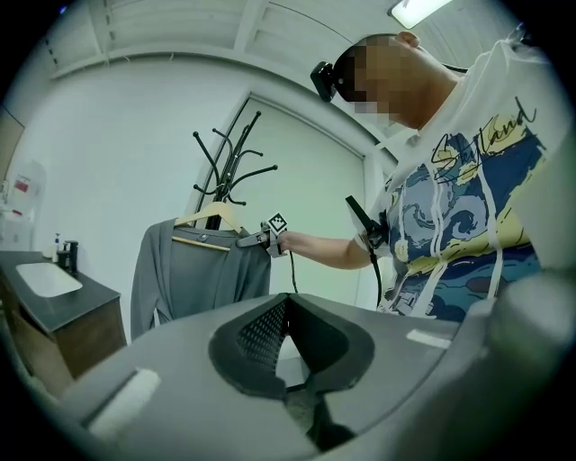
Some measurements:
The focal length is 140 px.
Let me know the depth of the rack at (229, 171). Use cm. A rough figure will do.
Around 50 centimetres.
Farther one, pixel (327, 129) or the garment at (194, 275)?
Pixel (327, 129), by depth.
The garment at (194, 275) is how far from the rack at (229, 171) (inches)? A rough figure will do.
Around 16 inches.
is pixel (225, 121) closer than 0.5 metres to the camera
No.
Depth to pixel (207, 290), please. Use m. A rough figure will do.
The depth is 0.38 metres.
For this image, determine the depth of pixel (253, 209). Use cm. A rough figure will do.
That's 91 centimetres.
